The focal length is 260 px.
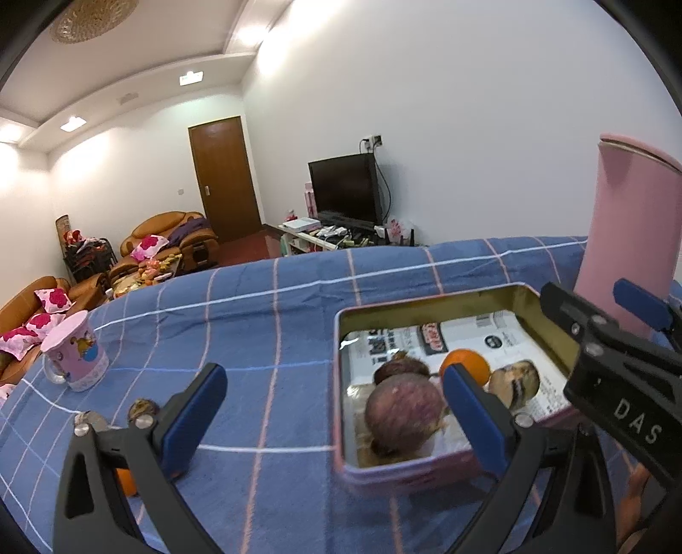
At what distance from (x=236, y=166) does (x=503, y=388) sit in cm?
448.9

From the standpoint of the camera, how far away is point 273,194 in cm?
342.7

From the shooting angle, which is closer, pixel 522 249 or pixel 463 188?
pixel 522 249

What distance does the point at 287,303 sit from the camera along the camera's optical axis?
0.911 ft

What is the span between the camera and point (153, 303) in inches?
12.00

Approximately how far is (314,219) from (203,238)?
1.542 m

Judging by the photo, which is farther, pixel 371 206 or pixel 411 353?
pixel 371 206

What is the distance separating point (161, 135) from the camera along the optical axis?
2.861 metres

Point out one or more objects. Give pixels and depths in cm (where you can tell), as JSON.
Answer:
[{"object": "pink printed mug", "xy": [77, 354]}, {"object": "orange", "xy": [127, 482]}, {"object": "small brown fruit", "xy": [143, 409]}, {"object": "tall pink kettle", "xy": [627, 239]}, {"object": "pink rectangular tin", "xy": [431, 473], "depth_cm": 10.1}, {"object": "purple-brown fruit", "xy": [403, 411], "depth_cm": 12.9}]

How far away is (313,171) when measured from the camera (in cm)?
188.7

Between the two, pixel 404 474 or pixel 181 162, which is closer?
pixel 404 474

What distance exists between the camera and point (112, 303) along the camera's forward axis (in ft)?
1.108

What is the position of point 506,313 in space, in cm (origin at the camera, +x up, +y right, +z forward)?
(-2.3, 18.6, 23.5)

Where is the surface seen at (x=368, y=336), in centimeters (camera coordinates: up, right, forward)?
(-4.2, 3.3, 24.2)

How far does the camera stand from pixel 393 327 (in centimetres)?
24.3

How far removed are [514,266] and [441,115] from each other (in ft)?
3.666

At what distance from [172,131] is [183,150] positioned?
0.392 meters

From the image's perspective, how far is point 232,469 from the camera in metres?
0.143
